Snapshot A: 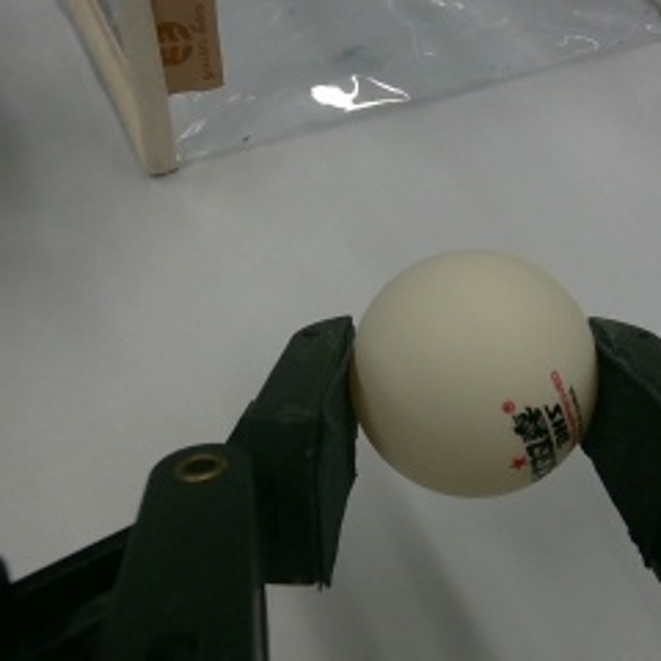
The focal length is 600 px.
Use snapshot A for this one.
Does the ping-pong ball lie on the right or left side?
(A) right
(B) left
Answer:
(A) right
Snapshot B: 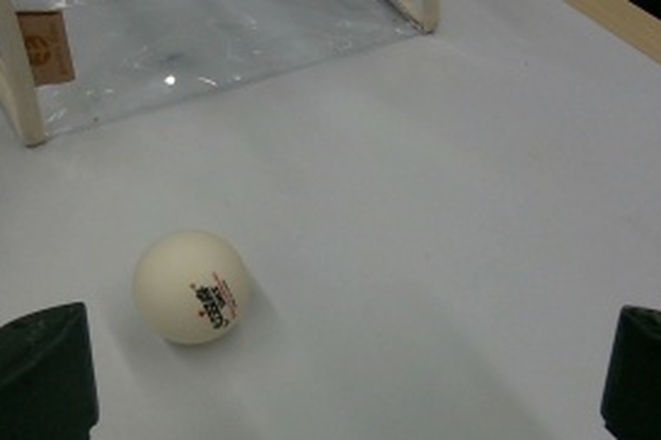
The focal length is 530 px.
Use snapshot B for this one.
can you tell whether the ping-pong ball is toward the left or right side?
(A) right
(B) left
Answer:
(B) left
